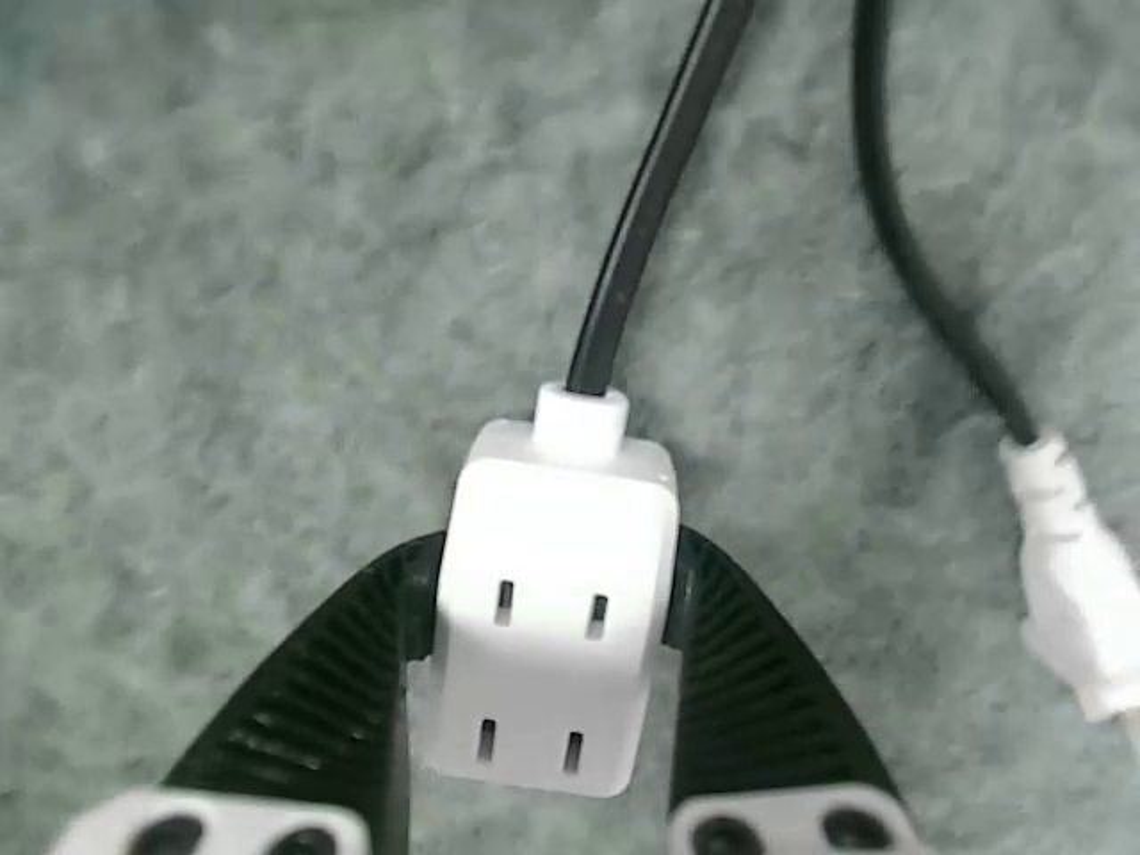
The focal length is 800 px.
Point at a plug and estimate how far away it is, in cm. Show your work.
Location: (556, 569)
Edges: (441, 573), (667, 601)
Apparent size = √((667 - 441)² + (601 - 573)²) = 228 px
Real size ≈ 3.1 cm
Depth = focal length · real size / apparent size = 800 · 3.1 / 228 = 10.9 cm
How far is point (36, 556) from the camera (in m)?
0.13
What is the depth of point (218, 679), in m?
0.14
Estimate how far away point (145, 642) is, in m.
0.14
